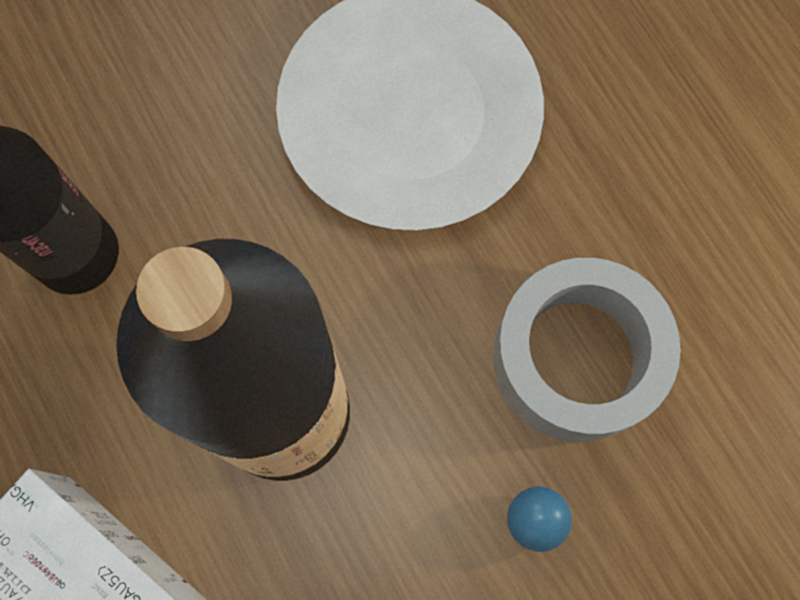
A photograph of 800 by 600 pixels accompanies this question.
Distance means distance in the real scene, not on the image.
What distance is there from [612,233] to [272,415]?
1.143 feet

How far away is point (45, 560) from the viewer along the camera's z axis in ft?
1.756

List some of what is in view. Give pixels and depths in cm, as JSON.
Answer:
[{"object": "plate", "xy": [410, 110], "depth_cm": 68.1}, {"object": "ball", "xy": [539, 519], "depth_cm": 57.6}]

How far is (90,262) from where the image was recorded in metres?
0.617

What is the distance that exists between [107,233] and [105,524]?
0.619 ft

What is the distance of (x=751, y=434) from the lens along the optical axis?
2.063 ft

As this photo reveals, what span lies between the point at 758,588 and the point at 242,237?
0.406m

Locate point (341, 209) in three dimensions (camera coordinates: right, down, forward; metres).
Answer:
(-0.040, -0.061, 0.650)

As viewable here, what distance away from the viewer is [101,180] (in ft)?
2.203

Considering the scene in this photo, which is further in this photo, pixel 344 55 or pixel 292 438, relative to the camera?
pixel 344 55

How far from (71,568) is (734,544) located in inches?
15.85

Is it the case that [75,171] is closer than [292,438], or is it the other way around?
[292,438]

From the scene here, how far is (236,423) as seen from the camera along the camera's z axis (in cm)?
38.7

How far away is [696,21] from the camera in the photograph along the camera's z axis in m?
0.705

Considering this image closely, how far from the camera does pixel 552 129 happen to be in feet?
2.239

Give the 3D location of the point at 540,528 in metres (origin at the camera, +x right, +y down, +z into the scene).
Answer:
(0.084, 0.137, 0.575)

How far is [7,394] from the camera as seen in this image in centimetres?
63.3

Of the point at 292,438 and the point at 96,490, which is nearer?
the point at 292,438
